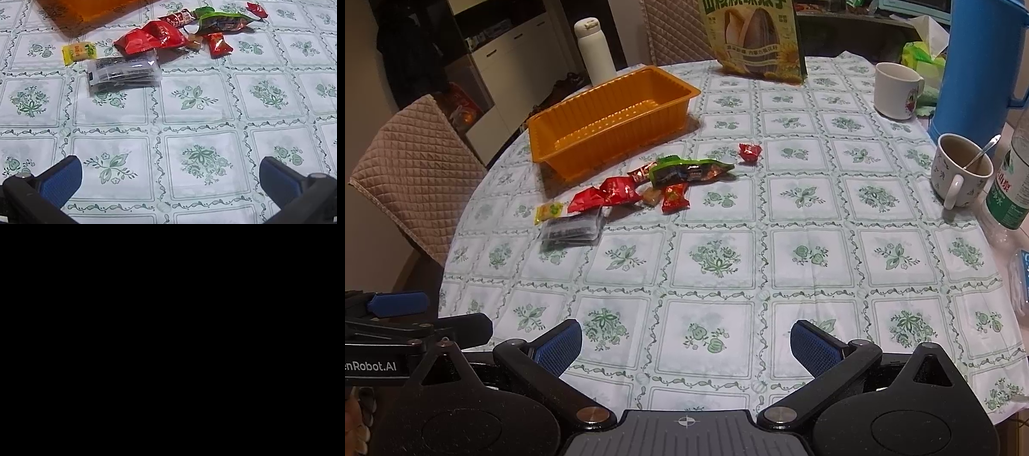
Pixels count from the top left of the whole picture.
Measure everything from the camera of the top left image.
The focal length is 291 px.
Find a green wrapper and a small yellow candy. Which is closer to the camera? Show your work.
Green wrapper: pixel (223, 21), depth: about 41.0 cm
Small yellow candy: pixel (79, 52), depth: about 36.3 cm
Compare the depths: 36.3 < 41.0
Answer: small yellow candy
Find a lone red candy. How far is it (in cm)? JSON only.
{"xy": [257, 9], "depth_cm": 45.2}
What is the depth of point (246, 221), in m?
0.26
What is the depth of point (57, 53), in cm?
37.3
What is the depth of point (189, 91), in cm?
35.4
